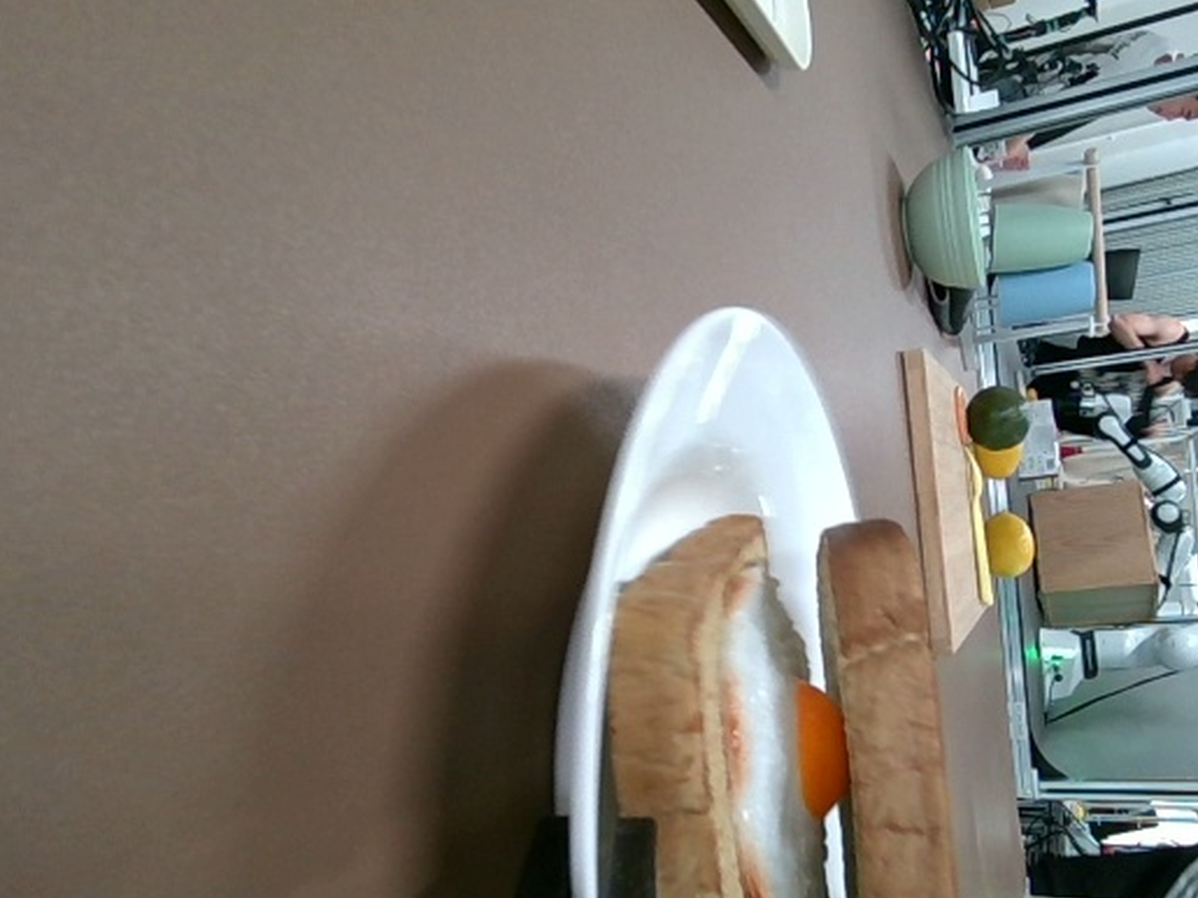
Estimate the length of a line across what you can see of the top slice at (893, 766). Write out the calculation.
Actual span ≈ 1.9 cm
Edge pixels: (852, 771), (945, 760)
Span in pixels = sqrt((945 - 852)^2 + (771 - 760)^2) = 94 px
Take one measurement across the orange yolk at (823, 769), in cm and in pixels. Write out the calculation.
Actual span ≈ 2.9 cm
Edge pixels: (819, 690), (826, 816)
Span in pixels = sqrt((826 - 819)^2 + (816 - 690)^2) = 126 px
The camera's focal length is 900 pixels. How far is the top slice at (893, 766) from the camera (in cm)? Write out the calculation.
Depth = focal length * actual span / span in pixels = 900 * 1.9 / 94 = 18.2 cm
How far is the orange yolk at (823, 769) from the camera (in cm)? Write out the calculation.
Depth = focal length * actual span / span in pixels = 900 * 2.9 / 126 = 20.7 cm
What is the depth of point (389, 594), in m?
0.14
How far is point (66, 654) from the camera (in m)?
0.10
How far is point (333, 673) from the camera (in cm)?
13.2
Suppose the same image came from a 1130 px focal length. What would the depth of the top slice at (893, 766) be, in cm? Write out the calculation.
Depth = focal length * actual span / span in pixels = 1130 * 1.9 / 94 = 22.8 cm
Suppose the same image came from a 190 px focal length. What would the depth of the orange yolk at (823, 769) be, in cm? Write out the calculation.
Depth = focal length * actual span / span in pixels = 190 * 2.9 / 126 = 4.4 cm
